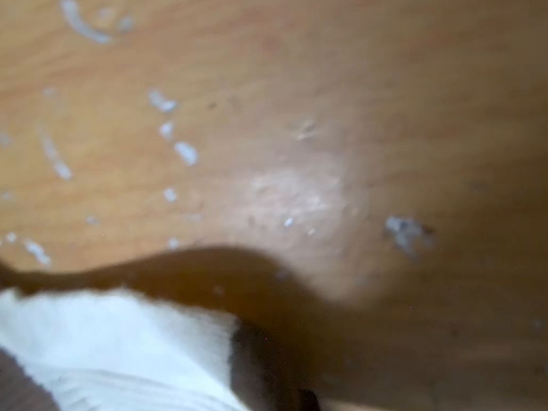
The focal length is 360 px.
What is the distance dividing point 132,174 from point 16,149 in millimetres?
39

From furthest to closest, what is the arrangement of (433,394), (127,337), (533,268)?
(127,337) > (433,394) > (533,268)

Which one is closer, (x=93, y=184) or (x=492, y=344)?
(x=492, y=344)

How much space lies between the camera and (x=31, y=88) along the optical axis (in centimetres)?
8.4

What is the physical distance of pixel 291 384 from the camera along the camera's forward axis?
3.47 inches

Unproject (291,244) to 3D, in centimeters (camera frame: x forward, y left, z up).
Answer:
(7.5, -0.4, -0.8)

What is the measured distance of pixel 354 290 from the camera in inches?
2.91

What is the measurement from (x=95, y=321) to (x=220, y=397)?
0.155ft

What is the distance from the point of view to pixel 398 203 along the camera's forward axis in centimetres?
6.2

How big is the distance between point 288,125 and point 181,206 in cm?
3.3

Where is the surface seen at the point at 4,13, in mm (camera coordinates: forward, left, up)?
(77, 57, 38)

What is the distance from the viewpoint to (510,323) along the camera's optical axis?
6.4cm

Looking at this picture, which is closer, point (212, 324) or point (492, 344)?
point (492, 344)

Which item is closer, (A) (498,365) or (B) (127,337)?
(A) (498,365)

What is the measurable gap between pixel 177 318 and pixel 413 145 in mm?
75

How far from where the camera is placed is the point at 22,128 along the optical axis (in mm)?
92

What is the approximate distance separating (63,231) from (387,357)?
94mm

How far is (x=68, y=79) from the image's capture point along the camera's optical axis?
0.078 metres

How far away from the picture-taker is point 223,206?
3.04 inches

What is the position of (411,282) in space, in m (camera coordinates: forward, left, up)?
(0.068, -0.026, -0.014)

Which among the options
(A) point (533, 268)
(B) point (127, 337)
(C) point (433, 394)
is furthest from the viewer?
(B) point (127, 337)

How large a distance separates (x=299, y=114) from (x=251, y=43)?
13 millimetres

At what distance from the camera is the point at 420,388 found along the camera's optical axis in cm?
7.9
